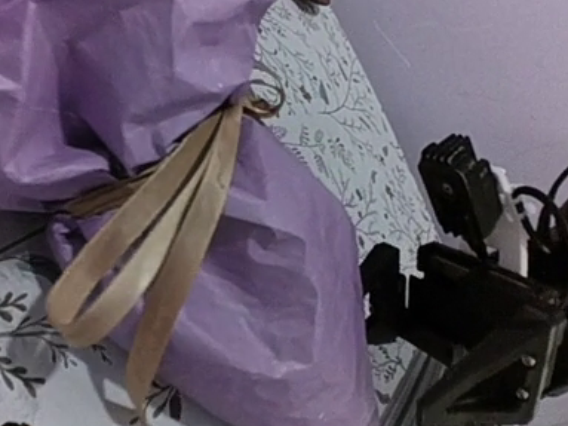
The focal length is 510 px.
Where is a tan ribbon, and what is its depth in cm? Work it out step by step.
Pixel: (168, 207)
Edges: (72, 202), (202, 258)
Size in pixels = √((202 - 72)² + (258 - 202)²) = 142 px
Real size ≈ 4.3 cm
Distance from the camera = focal length · real size / size in pixels = 510 · 4.3 / 142 = 15.4 cm
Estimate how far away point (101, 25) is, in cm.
12.4
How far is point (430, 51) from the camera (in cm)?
68.4
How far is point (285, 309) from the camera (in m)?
0.178
